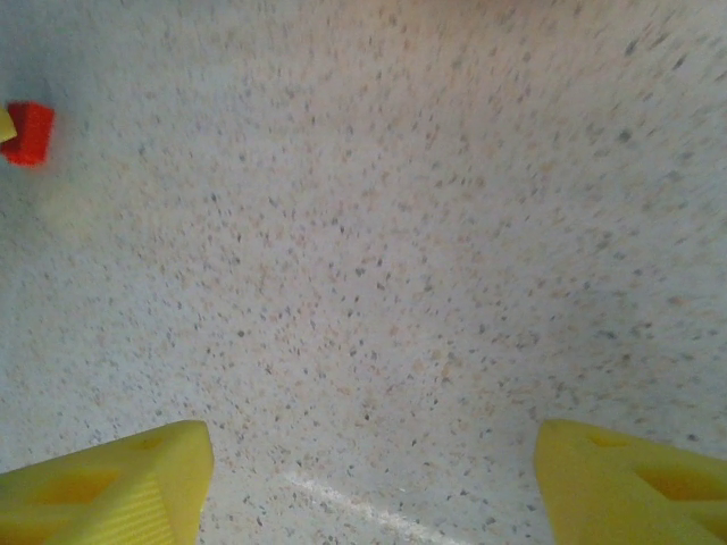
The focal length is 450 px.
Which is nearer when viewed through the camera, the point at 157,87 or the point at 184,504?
the point at 184,504

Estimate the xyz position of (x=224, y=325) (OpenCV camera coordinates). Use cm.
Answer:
(-7.1, 2.4, 22.4)

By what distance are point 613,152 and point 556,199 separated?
2.4 cm

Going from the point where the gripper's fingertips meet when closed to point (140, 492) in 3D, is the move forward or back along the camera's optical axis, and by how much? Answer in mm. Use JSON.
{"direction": "back", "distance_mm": 27}

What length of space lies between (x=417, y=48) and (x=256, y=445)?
0.194 metres

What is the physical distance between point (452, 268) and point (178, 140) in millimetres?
178

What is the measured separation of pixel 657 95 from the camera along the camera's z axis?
149 millimetres

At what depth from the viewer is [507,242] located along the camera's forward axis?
0.166 metres

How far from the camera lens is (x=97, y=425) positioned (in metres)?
0.260

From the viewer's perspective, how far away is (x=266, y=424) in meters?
0.207

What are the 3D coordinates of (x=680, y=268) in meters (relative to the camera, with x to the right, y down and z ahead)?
(0.101, -0.003, 0.141)

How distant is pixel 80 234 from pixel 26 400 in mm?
118

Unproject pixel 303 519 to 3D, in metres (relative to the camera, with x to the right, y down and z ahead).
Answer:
(-0.027, 0.106, 0.193)

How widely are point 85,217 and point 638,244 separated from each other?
1.008ft

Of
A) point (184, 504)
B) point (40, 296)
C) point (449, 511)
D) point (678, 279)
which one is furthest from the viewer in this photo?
point (40, 296)

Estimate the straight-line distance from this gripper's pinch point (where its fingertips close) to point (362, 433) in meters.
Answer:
0.096

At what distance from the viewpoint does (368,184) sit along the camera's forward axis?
0.195 m

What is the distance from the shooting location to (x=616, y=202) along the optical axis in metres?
0.151

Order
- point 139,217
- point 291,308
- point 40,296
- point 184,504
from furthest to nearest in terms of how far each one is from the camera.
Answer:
point 40,296 → point 139,217 → point 291,308 → point 184,504

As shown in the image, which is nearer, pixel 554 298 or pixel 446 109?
pixel 554 298

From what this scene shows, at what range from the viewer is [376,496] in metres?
0.179

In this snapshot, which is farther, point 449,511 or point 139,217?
point 139,217

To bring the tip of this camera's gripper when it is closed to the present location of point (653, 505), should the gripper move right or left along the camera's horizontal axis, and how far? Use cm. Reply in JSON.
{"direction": "right", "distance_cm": 3.7}

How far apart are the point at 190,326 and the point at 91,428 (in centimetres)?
10.0

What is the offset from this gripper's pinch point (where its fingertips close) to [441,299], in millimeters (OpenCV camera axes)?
(29, -26, 82)

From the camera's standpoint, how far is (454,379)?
17.0 cm

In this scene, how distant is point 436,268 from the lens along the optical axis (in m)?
0.177
